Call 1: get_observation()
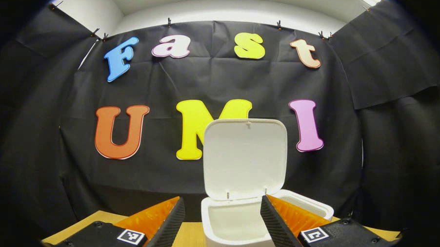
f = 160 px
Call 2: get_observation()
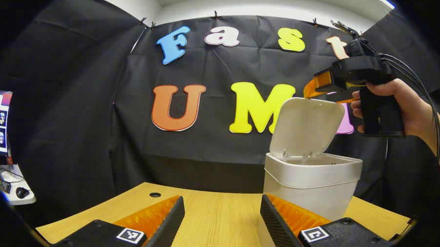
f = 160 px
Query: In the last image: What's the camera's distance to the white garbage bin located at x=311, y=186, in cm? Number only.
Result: 19.8
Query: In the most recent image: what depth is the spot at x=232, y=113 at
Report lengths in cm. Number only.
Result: 73.5
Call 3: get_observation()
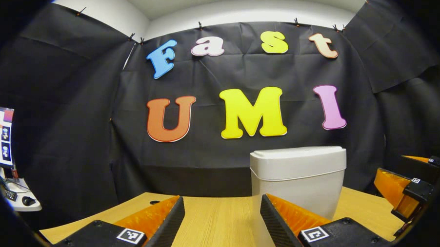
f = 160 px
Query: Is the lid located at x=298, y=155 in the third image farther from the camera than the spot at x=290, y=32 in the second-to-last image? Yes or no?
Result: no
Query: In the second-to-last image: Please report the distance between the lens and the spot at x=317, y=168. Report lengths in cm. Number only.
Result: 19.8
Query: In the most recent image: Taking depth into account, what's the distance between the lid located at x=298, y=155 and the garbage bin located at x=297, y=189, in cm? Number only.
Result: 6.6
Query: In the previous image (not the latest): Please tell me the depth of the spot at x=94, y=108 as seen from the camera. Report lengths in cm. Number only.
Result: 59.2
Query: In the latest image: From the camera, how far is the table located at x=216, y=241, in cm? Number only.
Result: 30.2
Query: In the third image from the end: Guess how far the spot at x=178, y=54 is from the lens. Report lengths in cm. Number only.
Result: 71.6
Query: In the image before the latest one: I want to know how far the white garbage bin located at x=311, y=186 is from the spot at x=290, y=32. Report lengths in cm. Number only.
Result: 102.9
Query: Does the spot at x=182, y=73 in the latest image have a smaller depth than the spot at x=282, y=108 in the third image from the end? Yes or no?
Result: no
